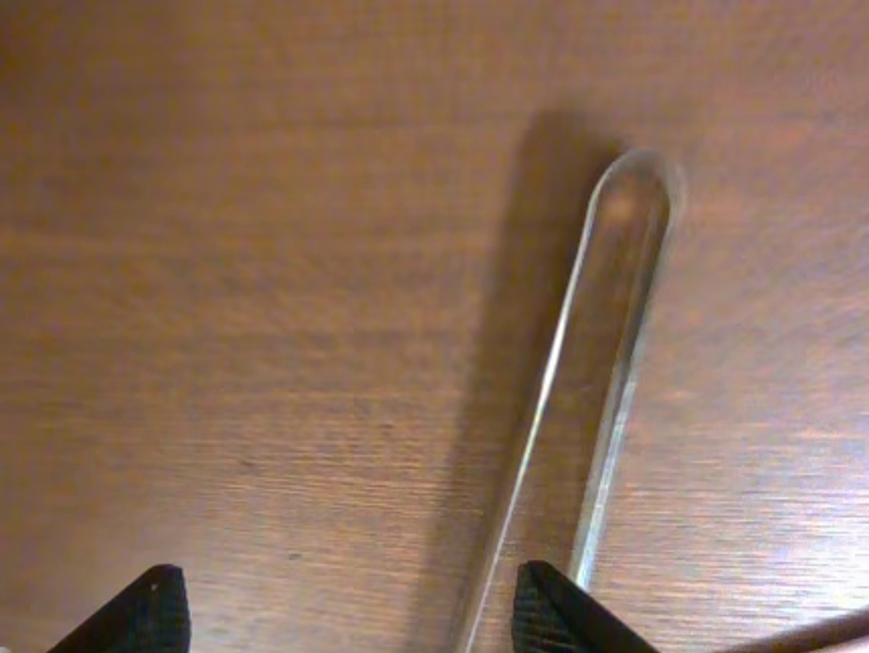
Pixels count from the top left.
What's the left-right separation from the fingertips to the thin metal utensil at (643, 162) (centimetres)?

Something like 7.7 centimetres to the right.

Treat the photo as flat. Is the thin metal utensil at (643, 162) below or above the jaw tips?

In the photo, the thin metal utensil at (643, 162) is above the jaw tips.

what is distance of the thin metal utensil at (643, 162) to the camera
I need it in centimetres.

Its depth is about 17.3 centimetres.

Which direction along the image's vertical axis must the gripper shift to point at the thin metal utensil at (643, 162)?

Up, toward the thin metal utensil at (643, 162).

